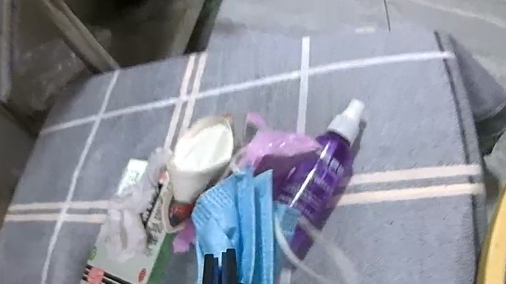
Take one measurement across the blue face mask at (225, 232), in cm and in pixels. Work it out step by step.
Physical size ≈ 3.2 cm
Edge pixels: (196, 233), (273, 231)
Size in the image = √((273 − 196)² + (233 − 231)²) = 77 px
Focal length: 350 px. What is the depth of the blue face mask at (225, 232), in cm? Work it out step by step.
Distance from the camera = focal length × physical size ÷ size in the image = 350 × 3.2 ÷ 77 = 14.5 cm
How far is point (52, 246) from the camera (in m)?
0.331
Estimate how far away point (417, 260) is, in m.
0.195
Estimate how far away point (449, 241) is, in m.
0.189
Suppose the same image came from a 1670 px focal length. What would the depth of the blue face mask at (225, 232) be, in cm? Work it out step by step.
Distance from the camera = focal length × physical size ÷ size in the image = 1670 × 3.2 ÷ 77 = 69.4 cm
